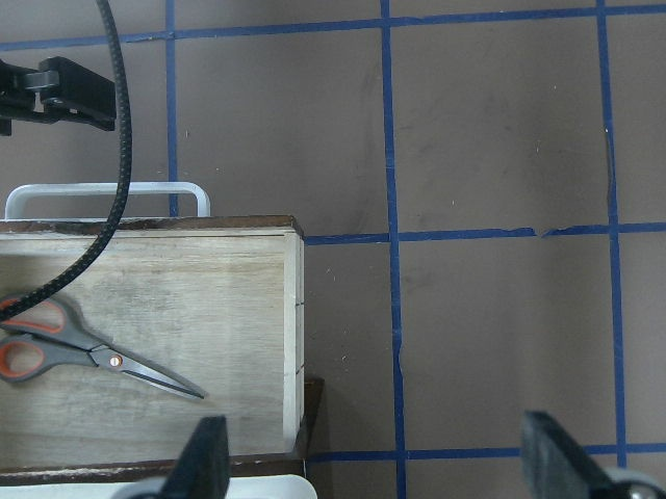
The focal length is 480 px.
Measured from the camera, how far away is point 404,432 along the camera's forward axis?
1.733 ft

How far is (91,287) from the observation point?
0.424 m

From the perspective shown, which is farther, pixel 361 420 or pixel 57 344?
pixel 361 420

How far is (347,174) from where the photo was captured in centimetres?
53.4

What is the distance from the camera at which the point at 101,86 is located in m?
0.350

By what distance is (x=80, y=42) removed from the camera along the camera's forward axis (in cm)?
54.7

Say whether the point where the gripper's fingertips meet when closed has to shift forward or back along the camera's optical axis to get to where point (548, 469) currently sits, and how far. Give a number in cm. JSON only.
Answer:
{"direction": "back", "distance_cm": 3.3}

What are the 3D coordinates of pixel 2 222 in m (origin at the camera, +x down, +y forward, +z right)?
(-0.022, 0.372, -0.256)

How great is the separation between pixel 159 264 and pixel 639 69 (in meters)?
0.538

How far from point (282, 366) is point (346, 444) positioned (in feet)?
0.577

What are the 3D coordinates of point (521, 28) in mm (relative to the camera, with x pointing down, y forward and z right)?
(-244, 528, 205)

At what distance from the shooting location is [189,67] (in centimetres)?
54.2

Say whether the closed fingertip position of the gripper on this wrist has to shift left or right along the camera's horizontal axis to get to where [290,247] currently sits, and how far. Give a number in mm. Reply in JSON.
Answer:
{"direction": "left", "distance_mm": 46}

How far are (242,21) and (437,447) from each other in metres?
0.519

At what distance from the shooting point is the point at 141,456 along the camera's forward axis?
409mm

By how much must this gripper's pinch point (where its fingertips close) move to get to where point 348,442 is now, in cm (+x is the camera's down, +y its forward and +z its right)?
(15.2, 37.0, 0.3)

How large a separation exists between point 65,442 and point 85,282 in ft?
0.453

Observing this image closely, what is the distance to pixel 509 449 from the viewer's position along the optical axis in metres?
0.524

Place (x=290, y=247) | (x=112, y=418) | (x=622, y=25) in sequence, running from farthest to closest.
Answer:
(x=622, y=25) → (x=112, y=418) → (x=290, y=247)

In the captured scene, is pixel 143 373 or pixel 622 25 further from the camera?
pixel 622 25

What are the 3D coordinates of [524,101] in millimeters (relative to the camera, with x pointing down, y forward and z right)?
(-164, 528, 208)

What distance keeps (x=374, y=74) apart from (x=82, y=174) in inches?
13.61

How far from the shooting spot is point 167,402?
1.353 ft

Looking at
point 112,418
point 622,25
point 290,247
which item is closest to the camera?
point 290,247

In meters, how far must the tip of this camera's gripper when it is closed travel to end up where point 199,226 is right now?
0.244

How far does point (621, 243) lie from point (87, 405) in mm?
553
